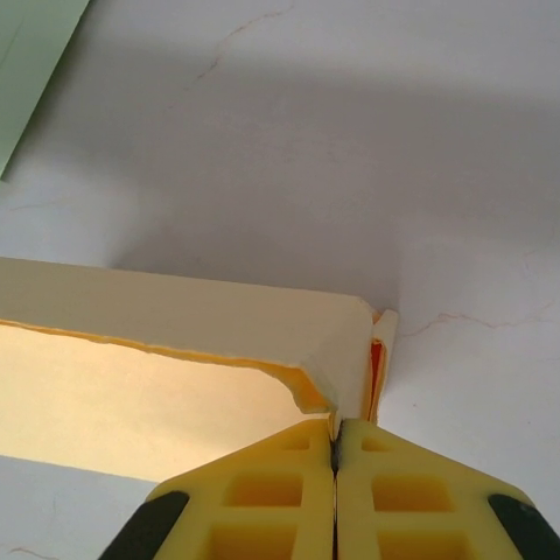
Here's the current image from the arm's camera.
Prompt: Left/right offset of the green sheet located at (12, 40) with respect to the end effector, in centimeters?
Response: left by 17.8

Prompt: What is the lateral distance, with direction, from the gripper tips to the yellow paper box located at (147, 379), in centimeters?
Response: left by 4.4

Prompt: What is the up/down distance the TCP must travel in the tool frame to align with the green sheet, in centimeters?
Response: up by 7.8

